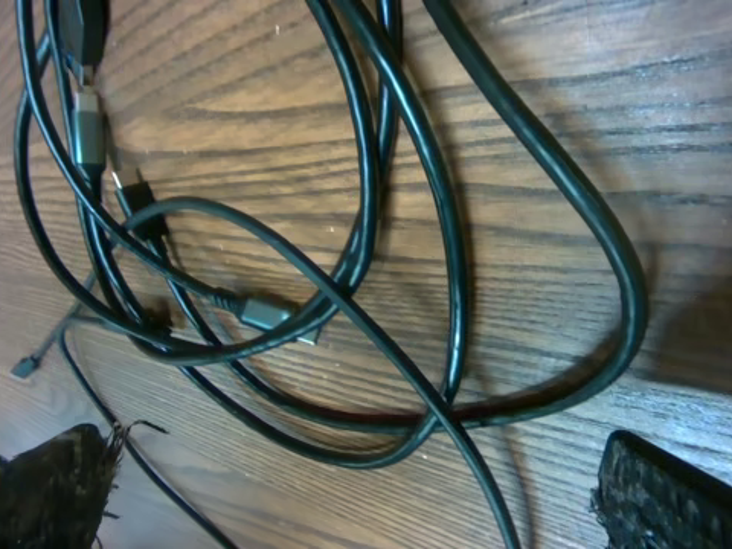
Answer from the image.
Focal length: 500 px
What's the range from the camera to the point at <99, 349>, in cm? A rough figure will do. Number only.
Answer:
29
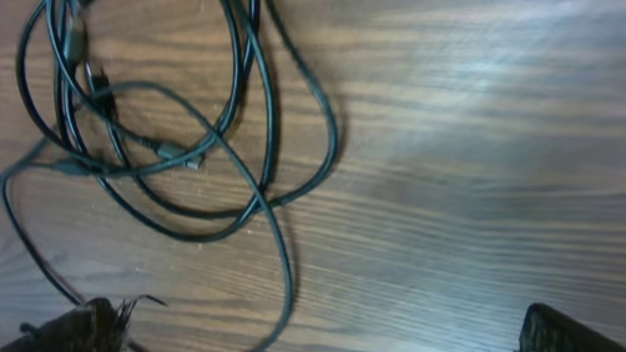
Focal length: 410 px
What's the range from the camera to the point at <363, 130>, in cm? A rough figure will do. Number only.
Answer:
20
